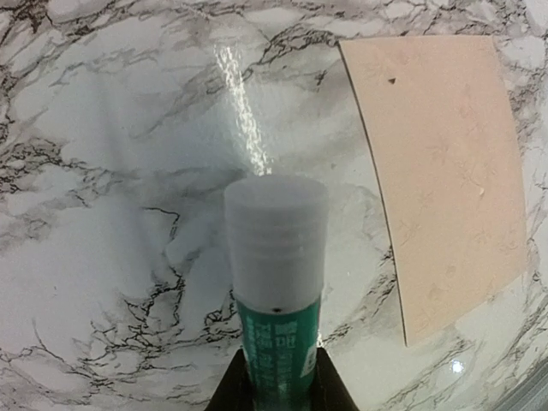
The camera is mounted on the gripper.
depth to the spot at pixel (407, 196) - 5.0 in.
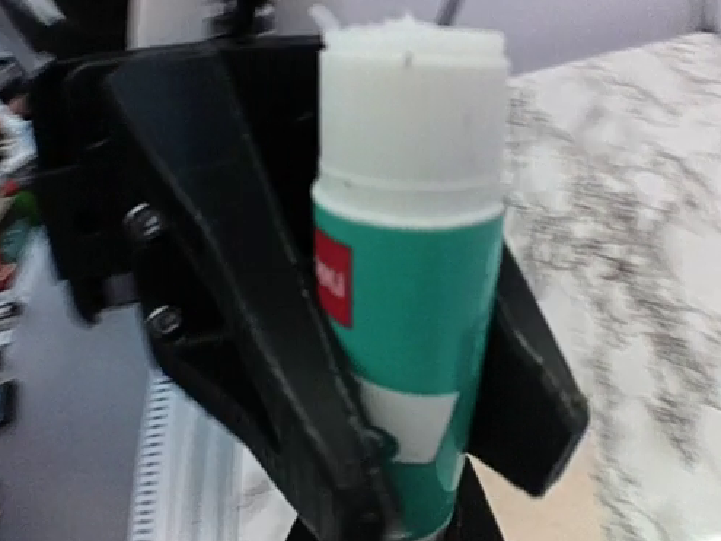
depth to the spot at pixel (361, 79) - 1.7 in.
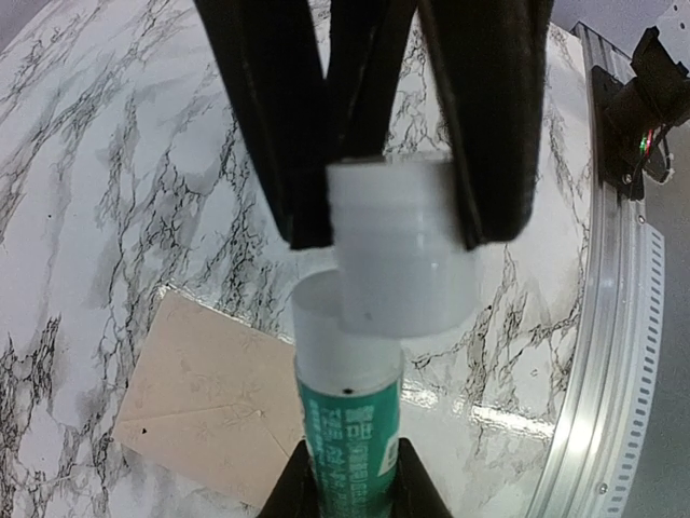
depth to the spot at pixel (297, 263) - 9.5 in.
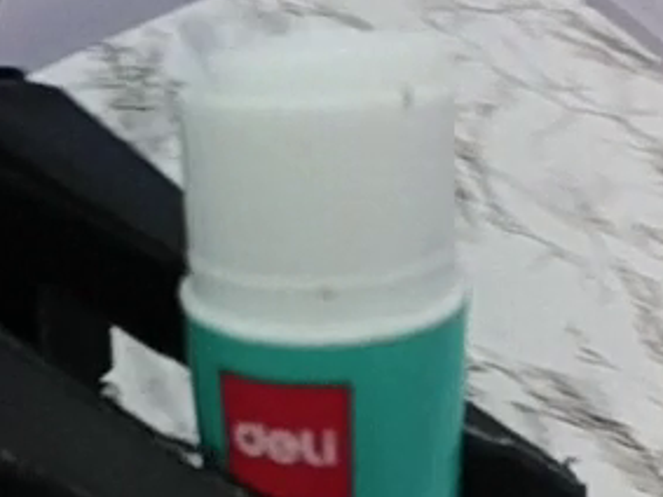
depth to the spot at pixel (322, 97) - 1.9 in.
